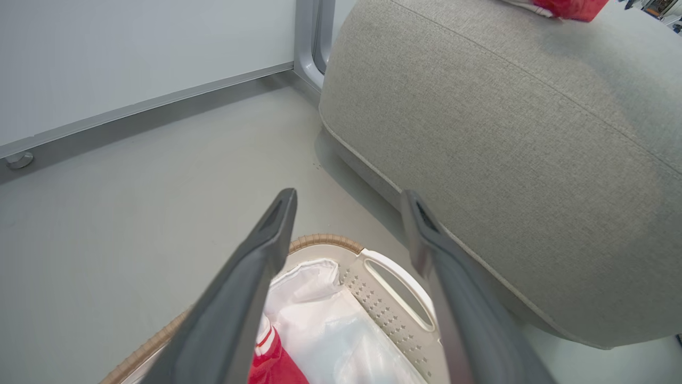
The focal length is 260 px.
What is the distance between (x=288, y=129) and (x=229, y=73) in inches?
6.64

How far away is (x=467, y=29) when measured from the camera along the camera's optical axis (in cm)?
28.0

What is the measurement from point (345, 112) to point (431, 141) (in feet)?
0.48

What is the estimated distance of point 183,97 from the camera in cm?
51.0

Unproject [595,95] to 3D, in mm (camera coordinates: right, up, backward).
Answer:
(242, 83, -235)

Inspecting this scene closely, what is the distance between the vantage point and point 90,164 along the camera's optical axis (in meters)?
0.45

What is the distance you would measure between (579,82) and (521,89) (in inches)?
2.09

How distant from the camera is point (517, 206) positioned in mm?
282

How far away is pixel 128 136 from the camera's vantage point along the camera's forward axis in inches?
19.71

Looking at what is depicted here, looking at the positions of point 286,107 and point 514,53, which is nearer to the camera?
point 514,53

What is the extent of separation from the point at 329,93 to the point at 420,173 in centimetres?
19.7

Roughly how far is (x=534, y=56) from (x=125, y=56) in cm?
56.6

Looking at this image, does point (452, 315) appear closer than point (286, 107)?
Yes

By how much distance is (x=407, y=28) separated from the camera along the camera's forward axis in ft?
1.00

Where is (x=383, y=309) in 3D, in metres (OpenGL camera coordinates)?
(0.052, -0.153, -0.310)

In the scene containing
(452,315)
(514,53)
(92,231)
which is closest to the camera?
(452,315)

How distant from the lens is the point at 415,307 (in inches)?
11.00

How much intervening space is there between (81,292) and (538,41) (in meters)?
0.64

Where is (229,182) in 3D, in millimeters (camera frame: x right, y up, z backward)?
(-208, 1, -484)

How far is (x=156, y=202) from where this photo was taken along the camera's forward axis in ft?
1.41

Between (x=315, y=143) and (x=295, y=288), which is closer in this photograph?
(x=295, y=288)

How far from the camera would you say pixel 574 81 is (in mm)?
242

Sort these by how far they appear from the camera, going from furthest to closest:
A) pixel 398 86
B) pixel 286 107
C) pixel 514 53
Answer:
pixel 286 107, pixel 398 86, pixel 514 53
